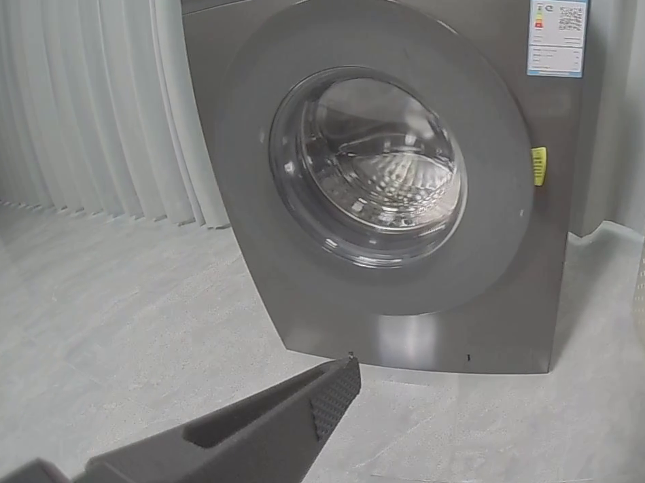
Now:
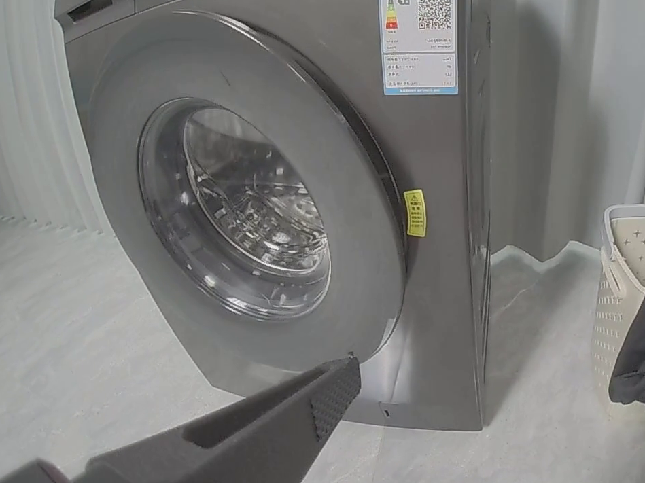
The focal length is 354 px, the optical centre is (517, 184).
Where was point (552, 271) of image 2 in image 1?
[590, 246]
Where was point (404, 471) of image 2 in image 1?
[482, 411]
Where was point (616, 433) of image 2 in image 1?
out of view
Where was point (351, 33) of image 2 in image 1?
[506, 28]
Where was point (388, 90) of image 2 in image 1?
[530, 71]
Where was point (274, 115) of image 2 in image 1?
[445, 84]
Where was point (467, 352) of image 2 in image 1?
[554, 290]
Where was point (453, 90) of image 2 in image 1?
[578, 74]
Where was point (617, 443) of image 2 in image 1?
out of view
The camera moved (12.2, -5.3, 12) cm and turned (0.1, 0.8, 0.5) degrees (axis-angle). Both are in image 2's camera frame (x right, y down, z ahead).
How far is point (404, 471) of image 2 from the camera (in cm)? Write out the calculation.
In image 1: (482, 411)
Lens distortion: too large to triangulate
Depth ≈ 48.7 cm
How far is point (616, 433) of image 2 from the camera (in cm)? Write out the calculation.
In image 1: out of view, so can't triangulate
Depth ≈ 56.6 cm
